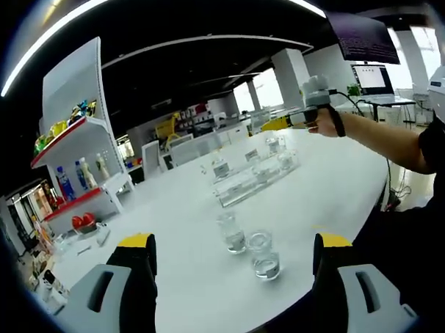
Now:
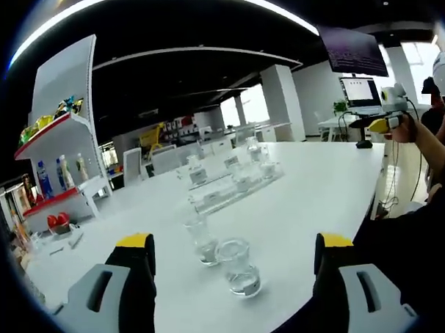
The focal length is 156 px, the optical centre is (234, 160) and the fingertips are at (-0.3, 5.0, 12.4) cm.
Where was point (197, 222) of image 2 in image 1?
[227, 217]
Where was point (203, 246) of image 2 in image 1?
[231, 236]
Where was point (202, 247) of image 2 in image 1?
[230, 237]
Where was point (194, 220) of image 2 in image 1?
[224, 215]
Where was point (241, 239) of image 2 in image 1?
[265, 231]
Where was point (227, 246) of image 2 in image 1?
[255, 237]
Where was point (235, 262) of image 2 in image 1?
[261, 251]
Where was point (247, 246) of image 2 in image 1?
[269, 237]
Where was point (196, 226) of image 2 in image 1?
[226, 220]
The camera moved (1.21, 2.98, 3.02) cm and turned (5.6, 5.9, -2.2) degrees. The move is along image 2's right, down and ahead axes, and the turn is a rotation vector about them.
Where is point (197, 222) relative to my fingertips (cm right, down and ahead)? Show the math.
Same point in image 1: (227, 217)
Lens distortion: too large to triangulate
Estimated depth: about 21.7 cm
Right of the camera: about -5.6 cm
Down from the camera: about 9.3 cm
From the fingertips = (right, down, depth) - fingertips = (-5.6, 9.3, 21.7) - (-0.3, 5.0, 12.4) = (-5.3, 4.3, 9.3) cm
Is that point where the fingertips would close? no
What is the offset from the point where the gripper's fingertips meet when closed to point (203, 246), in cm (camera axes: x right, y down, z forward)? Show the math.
Same point in image 1: (231, 236)
Lens distortion: too large to triangulate
Estimated depth: about 21.6 cm
Right of the camera: about -4.8 cm
Down from the camera: about 13.5 cm
From the fingertips = (right, down, depth) - fingertips = (-4.8, 13.5, 21.6) - (-0.3, 5.0, 12.4) = (-4.5, 8.5, 9.2) cm
Is that point where the fingertips would close? no
